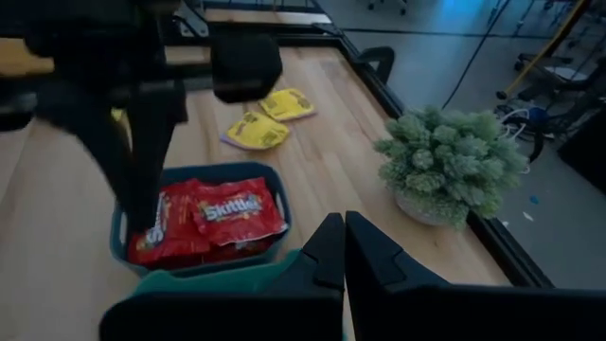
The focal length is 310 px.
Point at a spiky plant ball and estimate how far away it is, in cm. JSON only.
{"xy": [451, 167], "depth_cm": 30.3}
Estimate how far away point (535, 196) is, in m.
1.721
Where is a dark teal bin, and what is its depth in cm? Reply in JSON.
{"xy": [222, 173], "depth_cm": 32.9}
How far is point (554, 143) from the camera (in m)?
2.123
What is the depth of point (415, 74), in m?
2.573
